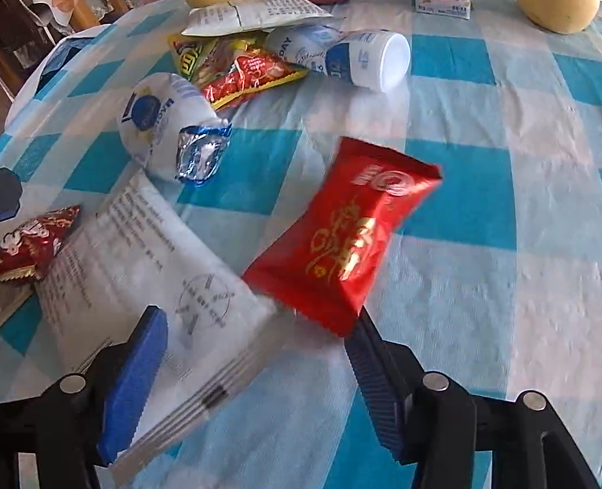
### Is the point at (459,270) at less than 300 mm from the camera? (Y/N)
Y

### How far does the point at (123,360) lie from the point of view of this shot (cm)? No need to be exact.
8

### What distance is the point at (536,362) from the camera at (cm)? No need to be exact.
11

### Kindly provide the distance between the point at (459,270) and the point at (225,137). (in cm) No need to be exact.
12

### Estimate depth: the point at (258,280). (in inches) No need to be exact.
5

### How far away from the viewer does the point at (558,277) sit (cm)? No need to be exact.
12

